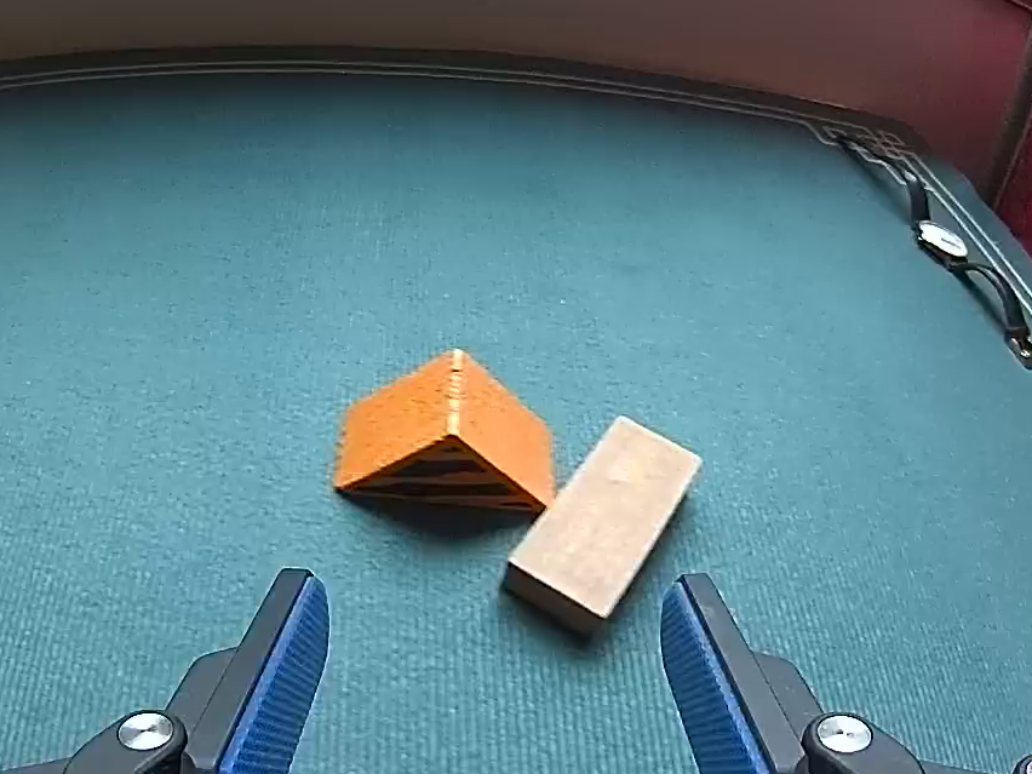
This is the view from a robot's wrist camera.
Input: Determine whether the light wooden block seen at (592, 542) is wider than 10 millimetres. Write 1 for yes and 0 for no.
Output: 1
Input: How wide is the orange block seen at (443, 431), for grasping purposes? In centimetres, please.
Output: Something like 3.9 centimetres.
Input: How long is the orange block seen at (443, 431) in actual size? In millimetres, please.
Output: I make the orange block seen at (443, 431) about 56 millimetres.
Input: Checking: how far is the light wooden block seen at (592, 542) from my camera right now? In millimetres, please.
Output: About 175 millimetres.
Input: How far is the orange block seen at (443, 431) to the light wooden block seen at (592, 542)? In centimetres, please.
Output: Close to 4.4 centimetres.
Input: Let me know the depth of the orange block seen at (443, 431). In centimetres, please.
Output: About 17.4 centimetres from the camera.
